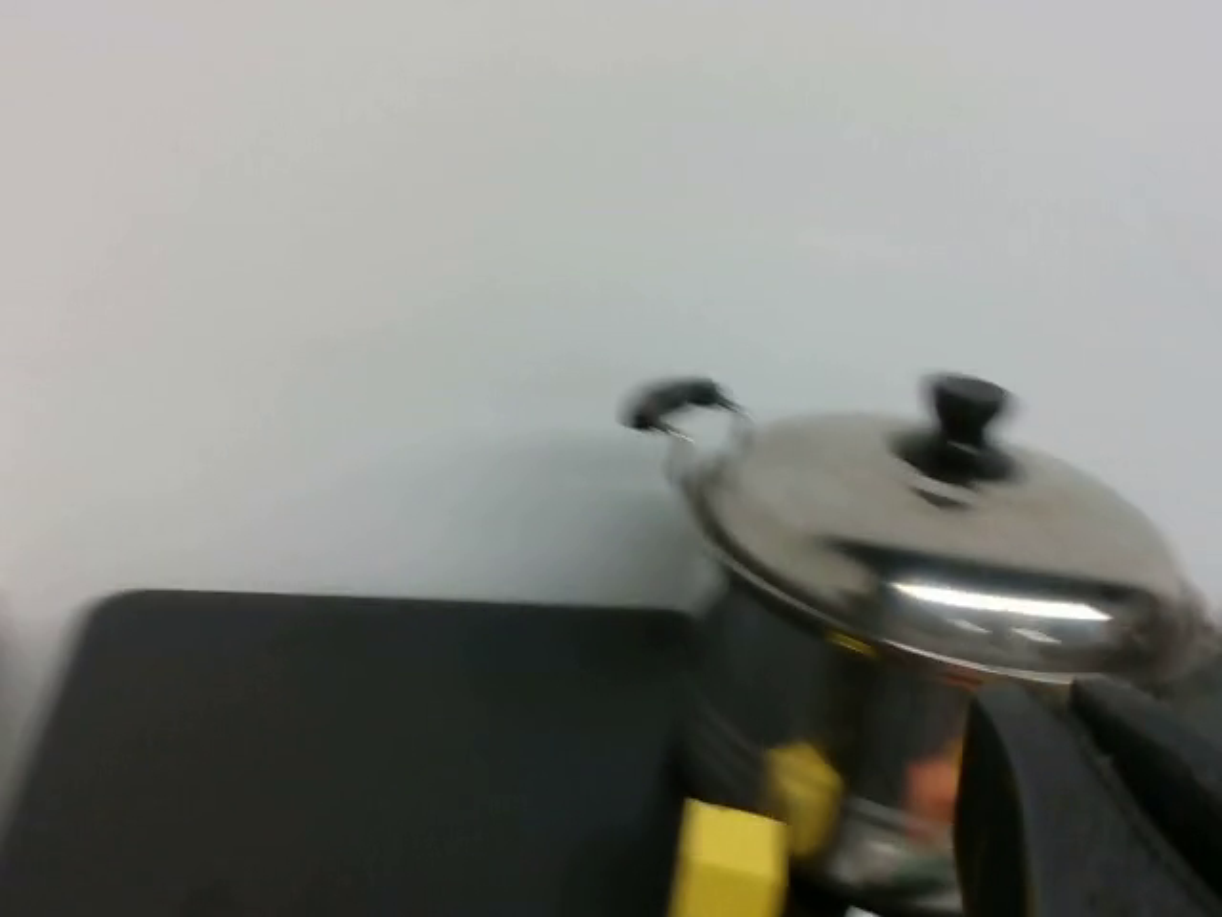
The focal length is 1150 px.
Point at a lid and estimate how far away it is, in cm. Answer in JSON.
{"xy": [940, 539], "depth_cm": 47.3}
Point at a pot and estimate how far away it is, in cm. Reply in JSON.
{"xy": [905, 562], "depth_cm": 46.2}
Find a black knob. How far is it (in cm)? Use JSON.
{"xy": [969, 402], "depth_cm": 51.1}
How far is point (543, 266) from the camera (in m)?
0.625
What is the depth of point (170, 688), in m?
0.572
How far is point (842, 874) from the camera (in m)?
0.491
